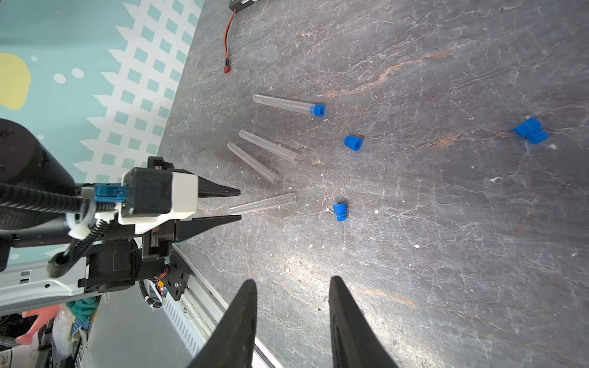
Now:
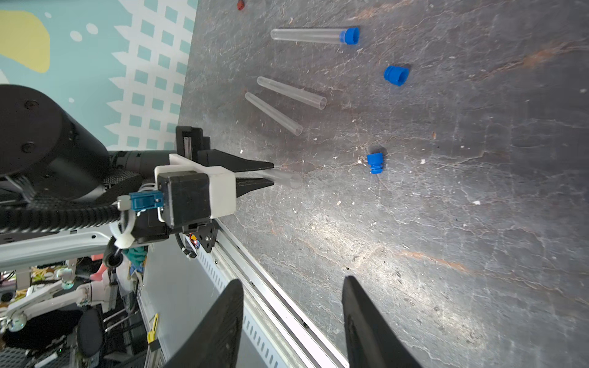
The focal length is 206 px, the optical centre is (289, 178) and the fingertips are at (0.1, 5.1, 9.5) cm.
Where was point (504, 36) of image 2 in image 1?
[423, 124]
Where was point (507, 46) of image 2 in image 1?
[425, 131]
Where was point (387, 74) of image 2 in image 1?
[347, 141]
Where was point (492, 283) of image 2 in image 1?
[433, 315]
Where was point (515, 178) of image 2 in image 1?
[440, 227]
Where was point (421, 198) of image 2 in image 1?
[377, 243]
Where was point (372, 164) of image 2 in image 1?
[337, 213]
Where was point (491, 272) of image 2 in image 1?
[432, 305]
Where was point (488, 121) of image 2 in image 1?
[419, 183]
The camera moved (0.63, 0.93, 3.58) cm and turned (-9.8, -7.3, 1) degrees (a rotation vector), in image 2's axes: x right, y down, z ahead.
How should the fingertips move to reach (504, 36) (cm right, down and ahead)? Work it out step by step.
Match in image 1: (423, 124)
Lens distortion: small, but non-square pixels can throw off triangulation
Depth by eye ≈ 16.8 cm
Right of the camera ≈ 17.6 cm
Down from the camera ≈ -10.8 cm
Offset = (right, down, depth) − fingertips = (17.6, -10.8, 16.8) − (0.1, 5.1, 9.5) = (17.5, -15.9, 7.3) cm
Between the fingers? no
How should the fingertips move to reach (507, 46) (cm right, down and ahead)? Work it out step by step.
Match in image 1: (425, 131)
Lens distortion: small, but non-square pixels can throw off triangulation
Depth by eye ≈ 16.7 cm
Right of the camera ≈ 17.7 cm
Down from the camera ≈ -10.0 cm
Offset = (right, down, depth) − fingertips = (17.7, -10.0, 16.7) − (0.1, 5.1, 9.5) = (17.6, -15.1, 7.2) cm
Between the fingers? no
